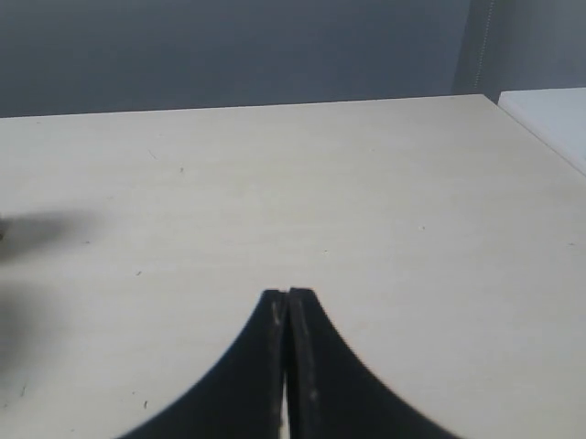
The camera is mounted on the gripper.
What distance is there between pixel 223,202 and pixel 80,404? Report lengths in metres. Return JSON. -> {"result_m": 0.228}
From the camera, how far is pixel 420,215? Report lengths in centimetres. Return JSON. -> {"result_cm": 44.3}
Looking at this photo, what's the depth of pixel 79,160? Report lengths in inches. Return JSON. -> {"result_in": 21.4}
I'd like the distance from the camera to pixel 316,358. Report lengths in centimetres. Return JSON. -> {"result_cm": 8.2}
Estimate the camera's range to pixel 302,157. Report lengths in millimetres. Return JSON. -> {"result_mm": 540}
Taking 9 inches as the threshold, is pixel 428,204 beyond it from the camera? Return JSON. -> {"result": true}
